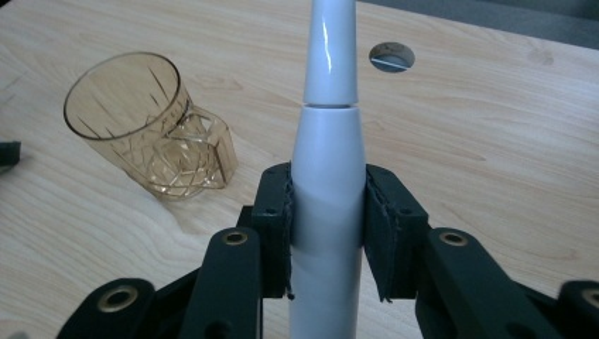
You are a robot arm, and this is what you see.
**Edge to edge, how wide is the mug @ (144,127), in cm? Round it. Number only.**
7

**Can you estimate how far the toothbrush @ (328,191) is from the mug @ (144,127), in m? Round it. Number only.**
0.15

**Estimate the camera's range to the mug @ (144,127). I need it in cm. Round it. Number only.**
19

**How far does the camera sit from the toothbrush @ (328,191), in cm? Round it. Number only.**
9

